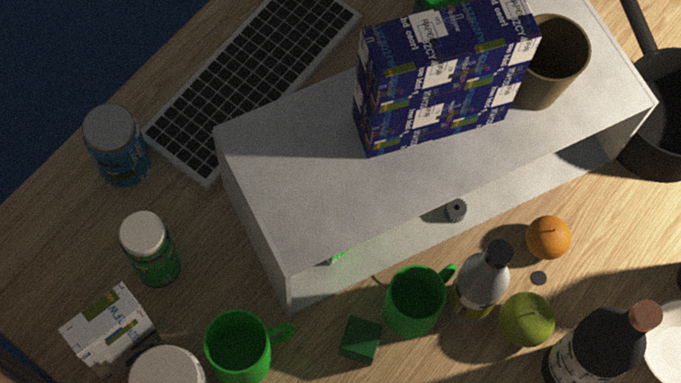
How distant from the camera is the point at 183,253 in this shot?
1.27m

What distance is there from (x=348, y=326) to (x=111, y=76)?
1091 millimetres

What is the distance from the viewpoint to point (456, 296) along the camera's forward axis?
3.831 ft

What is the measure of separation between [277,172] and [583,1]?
467mm

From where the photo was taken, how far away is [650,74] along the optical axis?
1365 mm

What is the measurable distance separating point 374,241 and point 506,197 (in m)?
0.20

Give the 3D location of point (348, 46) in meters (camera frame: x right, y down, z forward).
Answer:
(0.012, -0.217, 1.392)

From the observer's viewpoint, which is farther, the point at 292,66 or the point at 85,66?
the point at 85,66

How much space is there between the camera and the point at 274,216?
1096mm

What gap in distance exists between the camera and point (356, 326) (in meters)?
1.19

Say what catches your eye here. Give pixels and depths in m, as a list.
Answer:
- bottle (599, 348): 1.028 m
- mug (242, 347): 1.218 m
- jar (149, 248): 1.111 m
- coin (538, 277): 1.270 m

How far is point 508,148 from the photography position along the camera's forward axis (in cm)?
114.0

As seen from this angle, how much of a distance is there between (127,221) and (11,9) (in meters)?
1.19

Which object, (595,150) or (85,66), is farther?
(85,66)

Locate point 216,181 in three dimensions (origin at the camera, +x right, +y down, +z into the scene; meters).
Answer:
(-0.174, -0.014, 1.307)

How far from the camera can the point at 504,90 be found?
3.499 feet

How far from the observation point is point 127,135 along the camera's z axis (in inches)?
46.78

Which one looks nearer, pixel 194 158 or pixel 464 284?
pixel 464 284
